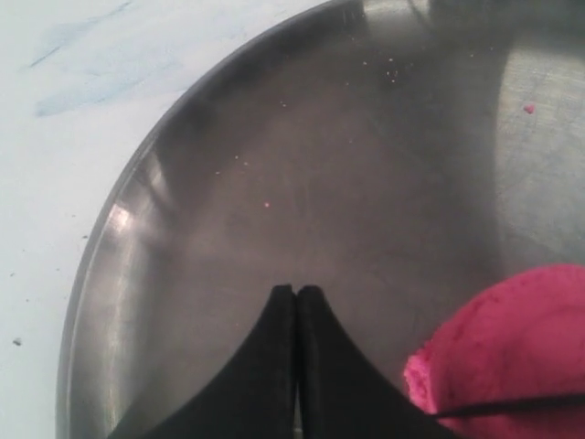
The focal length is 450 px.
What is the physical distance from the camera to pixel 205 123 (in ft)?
0.551

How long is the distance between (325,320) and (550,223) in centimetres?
8.9

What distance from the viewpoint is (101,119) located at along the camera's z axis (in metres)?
0.190

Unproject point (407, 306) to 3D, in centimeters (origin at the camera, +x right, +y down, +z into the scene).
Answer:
(3.4, 3.2, 13.4)

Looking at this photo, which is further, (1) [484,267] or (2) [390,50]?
(2) [390,50]

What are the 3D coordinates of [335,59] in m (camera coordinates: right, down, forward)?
(0.017, -0.055, 0.178)

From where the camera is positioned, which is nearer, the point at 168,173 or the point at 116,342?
the point at 116,342

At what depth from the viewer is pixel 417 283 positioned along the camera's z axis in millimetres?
137

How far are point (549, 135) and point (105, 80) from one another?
179 millimetres

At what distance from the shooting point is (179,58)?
0.661 feet

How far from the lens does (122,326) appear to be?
0.142 meters

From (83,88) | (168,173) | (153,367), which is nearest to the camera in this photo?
(153,367)

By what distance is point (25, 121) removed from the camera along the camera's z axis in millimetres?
195

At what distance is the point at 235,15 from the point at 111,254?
0.408ft

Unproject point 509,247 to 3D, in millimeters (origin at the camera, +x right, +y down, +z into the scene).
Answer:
(67, 15, 140)

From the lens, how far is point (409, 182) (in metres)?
0.155

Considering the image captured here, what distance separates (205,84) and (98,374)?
0.105m

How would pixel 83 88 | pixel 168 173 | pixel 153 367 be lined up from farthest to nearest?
pixel 83 88, pixel 168 173, pixel 153 367

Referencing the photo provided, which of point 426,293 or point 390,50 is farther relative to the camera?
point 390,50

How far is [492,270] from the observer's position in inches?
5.39

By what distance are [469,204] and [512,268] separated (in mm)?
24

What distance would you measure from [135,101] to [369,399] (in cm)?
16.3

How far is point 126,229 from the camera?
15.7 cm
